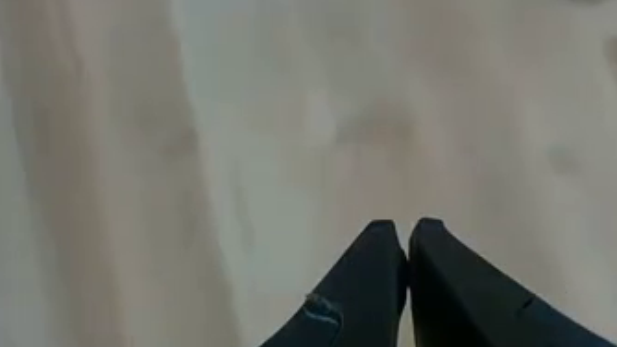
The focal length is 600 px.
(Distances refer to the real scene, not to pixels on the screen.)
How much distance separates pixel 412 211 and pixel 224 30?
114 mm

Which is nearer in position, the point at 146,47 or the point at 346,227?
the point at 346,227

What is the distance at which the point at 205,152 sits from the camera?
0.840 feet

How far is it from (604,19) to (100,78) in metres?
0.221

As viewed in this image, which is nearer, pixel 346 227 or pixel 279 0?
pixel 346 227

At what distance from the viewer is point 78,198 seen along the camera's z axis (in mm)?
258

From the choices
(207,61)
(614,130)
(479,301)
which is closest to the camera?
(479,301)

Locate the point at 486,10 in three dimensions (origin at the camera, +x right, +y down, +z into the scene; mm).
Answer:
(78, -71, 254)

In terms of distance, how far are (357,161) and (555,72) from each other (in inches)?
3.62

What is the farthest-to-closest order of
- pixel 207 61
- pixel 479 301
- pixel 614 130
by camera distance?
pixel 207 61 > pixel 614 130 > pixel 479 301

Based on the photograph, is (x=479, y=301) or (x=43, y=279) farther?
(x=43, y=279)

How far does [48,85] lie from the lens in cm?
27.0

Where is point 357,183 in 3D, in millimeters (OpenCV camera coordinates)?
(20, 4, 246)

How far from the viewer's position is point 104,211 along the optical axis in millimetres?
256

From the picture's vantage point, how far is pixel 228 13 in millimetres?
268

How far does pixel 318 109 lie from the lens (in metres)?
0.254

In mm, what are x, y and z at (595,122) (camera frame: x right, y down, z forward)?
(119, -21, 240)

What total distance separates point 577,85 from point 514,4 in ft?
0.147

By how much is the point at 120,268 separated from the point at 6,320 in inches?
1.96

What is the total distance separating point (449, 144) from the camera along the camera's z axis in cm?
24.5

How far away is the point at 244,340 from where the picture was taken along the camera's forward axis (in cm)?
24.0

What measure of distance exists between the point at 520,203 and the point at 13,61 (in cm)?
22.8

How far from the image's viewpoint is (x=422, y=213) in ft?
0.791
